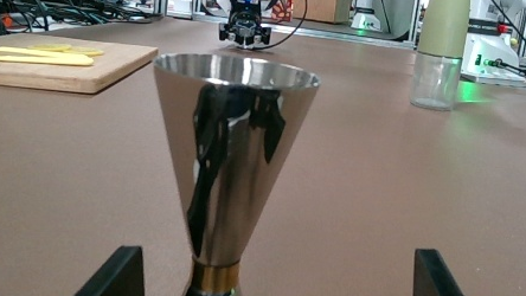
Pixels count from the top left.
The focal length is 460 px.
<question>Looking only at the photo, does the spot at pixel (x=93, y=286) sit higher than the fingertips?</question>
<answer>No.</answer>
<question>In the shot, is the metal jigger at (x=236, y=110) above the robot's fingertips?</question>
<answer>Yes.</answer>
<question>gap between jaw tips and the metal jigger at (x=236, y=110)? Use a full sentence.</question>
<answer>The metal jigger at (x=236, y=110) sits 2.9 inches from the gripper's fingertips.</answer>
